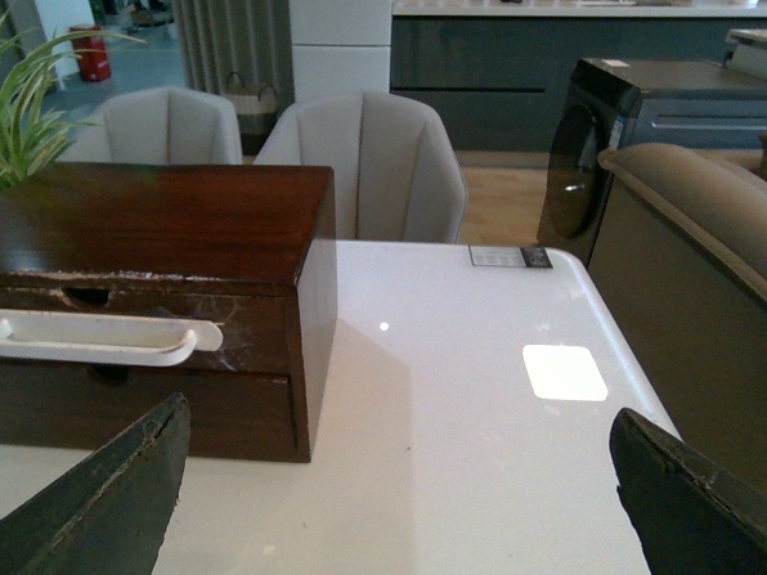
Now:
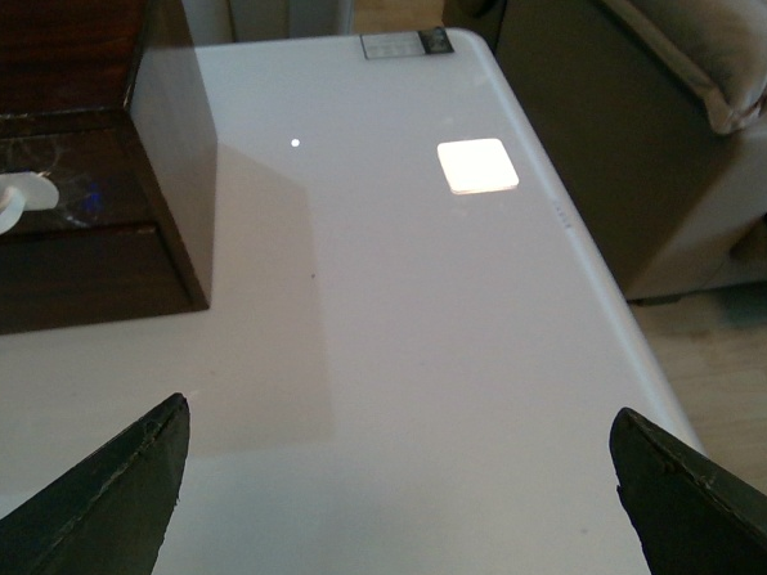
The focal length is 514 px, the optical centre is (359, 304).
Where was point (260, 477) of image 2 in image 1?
out of view
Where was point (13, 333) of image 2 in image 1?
hidden
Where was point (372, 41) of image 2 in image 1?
[479, 251]
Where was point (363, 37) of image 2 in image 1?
[471, 247]
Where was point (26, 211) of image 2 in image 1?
[195, 350]
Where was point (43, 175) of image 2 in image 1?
[217, 324]
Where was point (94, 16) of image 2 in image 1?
[279, 216]
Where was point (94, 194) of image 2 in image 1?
[249, 345]
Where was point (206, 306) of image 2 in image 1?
[308, 460]
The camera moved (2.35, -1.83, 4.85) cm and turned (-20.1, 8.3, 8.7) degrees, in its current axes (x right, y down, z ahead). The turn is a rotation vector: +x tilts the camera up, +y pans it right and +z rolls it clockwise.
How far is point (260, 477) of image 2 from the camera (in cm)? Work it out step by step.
Match in image 1: out of view, so can't triangulate
Depth by eye ≈ 38.8 cm
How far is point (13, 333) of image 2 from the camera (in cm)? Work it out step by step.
Match in image 1: hidden, so can't triangulate
Depth by eye ≈ 45.6 cm
